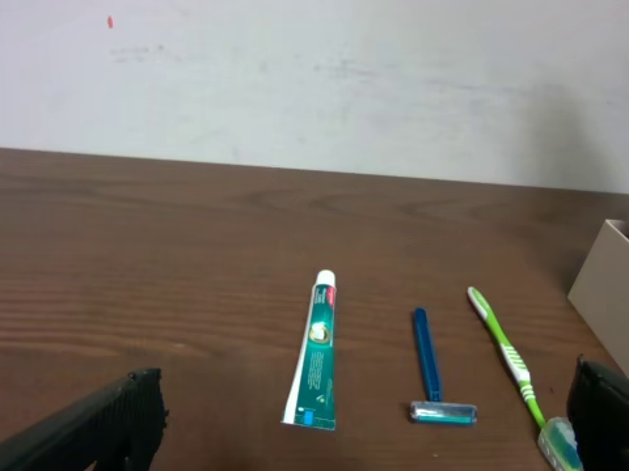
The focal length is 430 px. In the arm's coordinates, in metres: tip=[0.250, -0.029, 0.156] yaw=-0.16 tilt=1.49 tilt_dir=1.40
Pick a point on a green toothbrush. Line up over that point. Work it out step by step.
Green toothbrush: pixel (557, 440)
Going straight down, the gripper lands: below the image
Gap right in the image ≈ 0.150 m
Gap up in the image ≈ 0.099 m
Image right, in the arm's axes = (cos(yaw), sin(yaw)) = (cos(-0.16), sin(-0.16)) = (0.987, -0.159)
Image up, in the arm's axes = (-sin(yaw), cos(yaw)) = (0.159, 0.987)
Move = gap right × image right + gap up × image up = 0.150 × (0.987, -0.159) + 0.099 × (0.159, 0.987) = (0.164, 0.074) m
Goal = tip + move = (0.250, -0.029) + (0.164, 0.074) = (0.414, 0.045) m
Length of the move = √(0.164² + 0.074²) = 0.180 m
Already lined up (within 0.02 m)? 0.180 ≥ 0.02, so no
